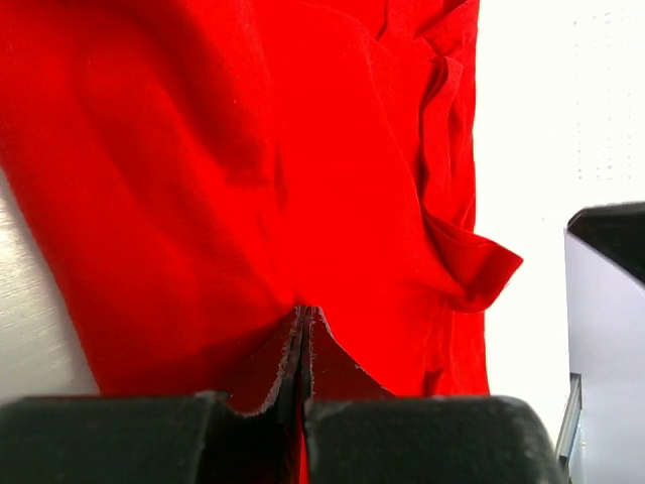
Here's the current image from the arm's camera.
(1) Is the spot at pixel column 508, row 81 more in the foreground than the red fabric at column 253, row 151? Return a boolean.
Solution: False
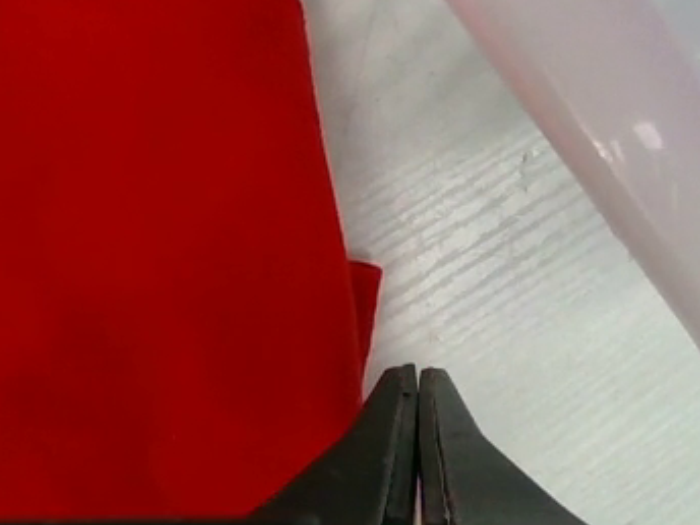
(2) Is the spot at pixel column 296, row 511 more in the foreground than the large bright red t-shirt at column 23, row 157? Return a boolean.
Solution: True
